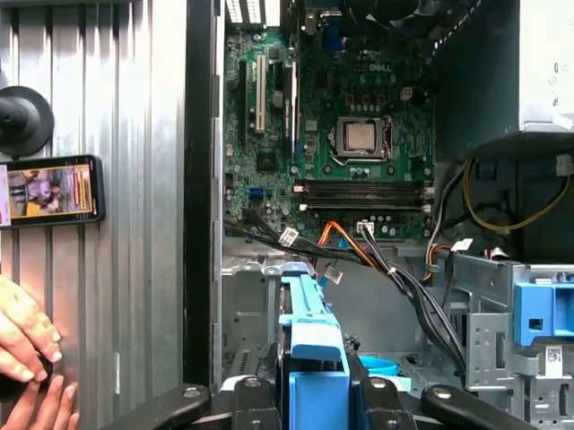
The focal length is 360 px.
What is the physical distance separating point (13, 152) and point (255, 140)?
0.29 meters

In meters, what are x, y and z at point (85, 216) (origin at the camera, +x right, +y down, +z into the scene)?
(-0.234, -0.003, 0.409)

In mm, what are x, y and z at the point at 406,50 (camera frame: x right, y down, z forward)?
(140, -198, 413)

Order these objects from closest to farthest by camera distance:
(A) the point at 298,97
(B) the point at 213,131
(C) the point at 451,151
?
(B) the point at 213,131 → (A) the point at 298,97 → (C) the point at 451,151

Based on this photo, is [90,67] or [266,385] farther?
[90,67]

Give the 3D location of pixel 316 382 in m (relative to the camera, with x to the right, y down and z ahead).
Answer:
(0.010, 0.056, 0.122)

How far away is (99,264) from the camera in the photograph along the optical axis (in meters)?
0.42

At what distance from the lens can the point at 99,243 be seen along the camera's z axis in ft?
1.39

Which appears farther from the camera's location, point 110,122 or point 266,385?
point 110,122

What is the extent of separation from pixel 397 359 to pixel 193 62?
0.39 m

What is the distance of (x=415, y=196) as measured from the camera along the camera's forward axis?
408 mm

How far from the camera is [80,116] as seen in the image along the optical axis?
423mm

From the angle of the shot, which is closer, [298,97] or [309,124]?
[298,97]

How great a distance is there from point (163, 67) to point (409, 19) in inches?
11.07

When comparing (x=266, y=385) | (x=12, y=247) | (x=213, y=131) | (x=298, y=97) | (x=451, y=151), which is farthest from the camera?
(x=12, y=247)

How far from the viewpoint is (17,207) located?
41.0 centimetres

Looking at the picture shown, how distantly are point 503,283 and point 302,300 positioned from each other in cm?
20.3

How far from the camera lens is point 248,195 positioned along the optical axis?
40.5cm

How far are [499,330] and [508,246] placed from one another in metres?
0.18

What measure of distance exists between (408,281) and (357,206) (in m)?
0.10

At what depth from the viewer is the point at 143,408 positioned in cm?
9.8

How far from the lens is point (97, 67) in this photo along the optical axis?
1.391 feet

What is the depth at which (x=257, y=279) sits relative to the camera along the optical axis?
0.43 m
